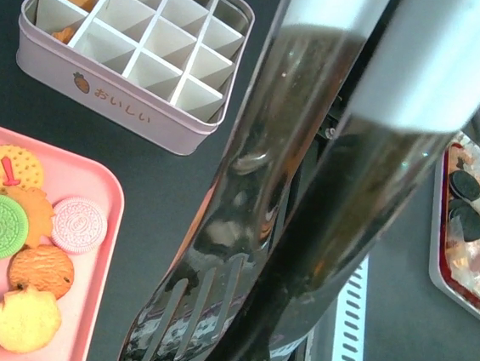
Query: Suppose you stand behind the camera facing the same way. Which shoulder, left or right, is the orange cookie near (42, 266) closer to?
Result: left
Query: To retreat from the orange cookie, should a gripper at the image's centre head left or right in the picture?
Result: right
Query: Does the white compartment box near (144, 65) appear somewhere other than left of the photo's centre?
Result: no
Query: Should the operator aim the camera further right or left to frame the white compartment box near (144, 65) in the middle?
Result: left
